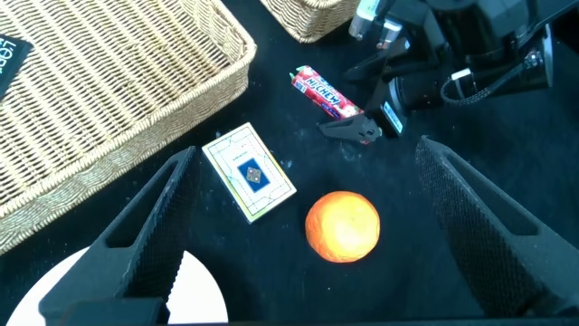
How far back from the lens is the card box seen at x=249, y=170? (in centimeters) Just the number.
31.3

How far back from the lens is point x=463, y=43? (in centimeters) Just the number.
21.9

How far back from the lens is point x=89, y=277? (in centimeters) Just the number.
6.5

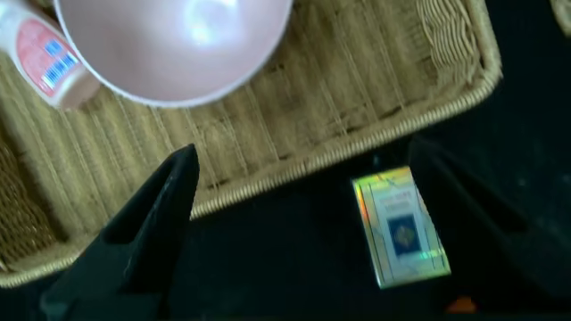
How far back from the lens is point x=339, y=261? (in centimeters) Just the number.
26.1

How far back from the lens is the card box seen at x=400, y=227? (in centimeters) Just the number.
23.8

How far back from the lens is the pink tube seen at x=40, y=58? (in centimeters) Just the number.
22.2

